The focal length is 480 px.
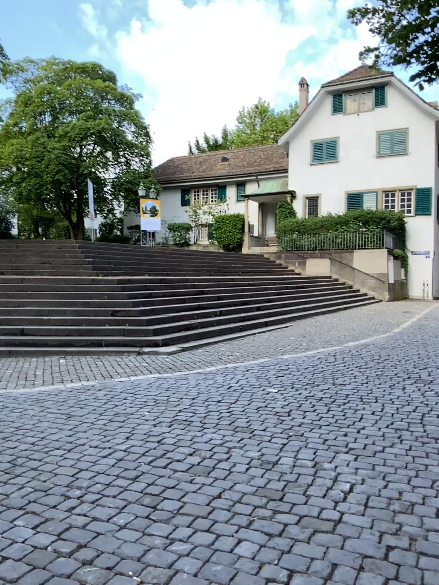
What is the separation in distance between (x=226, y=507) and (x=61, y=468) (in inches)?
52.0

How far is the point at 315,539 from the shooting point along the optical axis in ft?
8.34

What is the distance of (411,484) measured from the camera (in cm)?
312

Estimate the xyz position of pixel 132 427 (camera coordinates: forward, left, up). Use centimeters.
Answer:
(443, 80, -125)

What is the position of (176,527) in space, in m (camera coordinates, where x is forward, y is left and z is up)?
(2.66, 0.24, -1.30)

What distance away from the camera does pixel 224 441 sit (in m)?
4.02

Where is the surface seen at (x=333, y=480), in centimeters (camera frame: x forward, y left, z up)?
(324, -76, -126)

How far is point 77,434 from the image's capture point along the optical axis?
423 centimetres

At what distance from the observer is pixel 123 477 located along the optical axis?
3312 mm

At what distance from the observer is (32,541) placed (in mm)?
2547

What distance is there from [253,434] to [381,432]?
42.7 inches

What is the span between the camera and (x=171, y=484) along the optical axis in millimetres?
3193

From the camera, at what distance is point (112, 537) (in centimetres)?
259

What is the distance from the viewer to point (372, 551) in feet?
7.99
